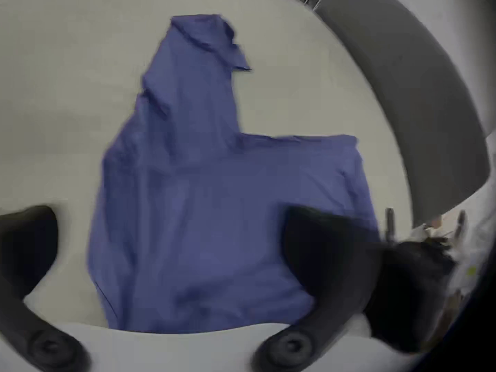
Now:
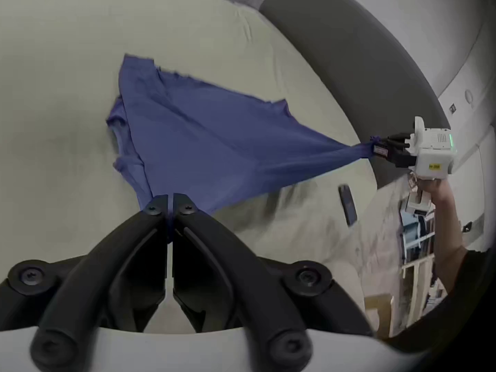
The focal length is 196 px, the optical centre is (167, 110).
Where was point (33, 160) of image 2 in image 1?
[25, 64]
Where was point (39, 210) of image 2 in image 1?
[4, 120]
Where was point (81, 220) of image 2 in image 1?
[49, 147]
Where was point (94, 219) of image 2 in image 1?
[68, 151]
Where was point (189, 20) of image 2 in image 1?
out of view
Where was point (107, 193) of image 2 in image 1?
[100, 121]
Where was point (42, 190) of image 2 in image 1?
[19, 97]
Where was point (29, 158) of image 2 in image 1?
[21, 62]
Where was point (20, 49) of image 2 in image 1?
out of view
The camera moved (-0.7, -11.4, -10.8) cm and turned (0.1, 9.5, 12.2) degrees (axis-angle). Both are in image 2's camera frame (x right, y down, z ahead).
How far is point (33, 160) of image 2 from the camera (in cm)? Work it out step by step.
Same point in image 1: (25, 64)
Lens distortion: too large to triangulate
Depth ≈ 31.2 cm
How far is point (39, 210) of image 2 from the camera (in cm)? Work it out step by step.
Same point in image 1: (4, 120)
Lens distortion: too large to triangulate
Depth ≈ 26.4 cm
